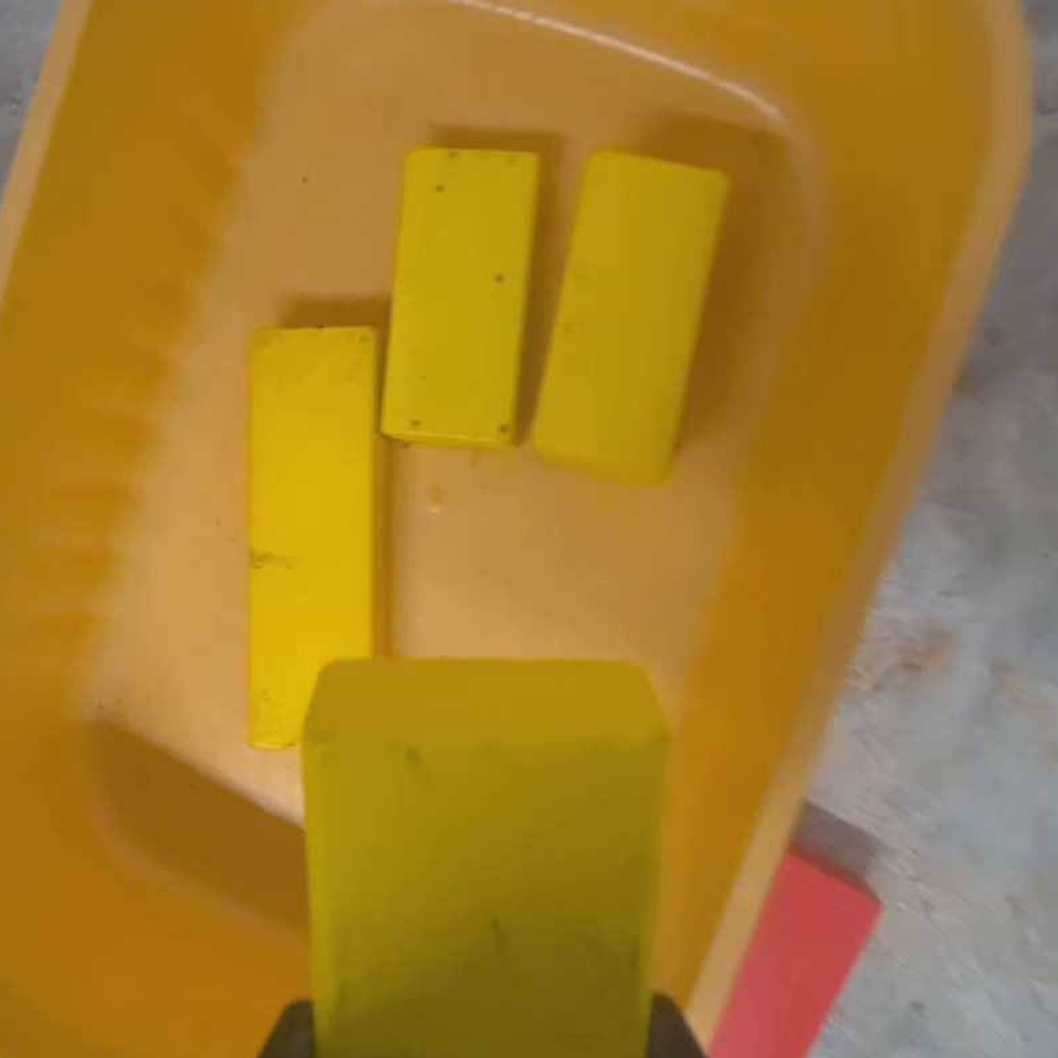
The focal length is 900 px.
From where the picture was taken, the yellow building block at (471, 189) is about 19.8cm away.
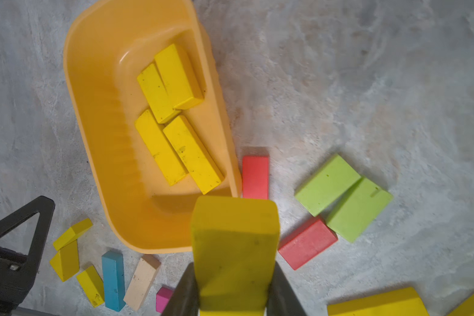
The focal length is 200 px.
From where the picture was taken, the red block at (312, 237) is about 22.3cm away.
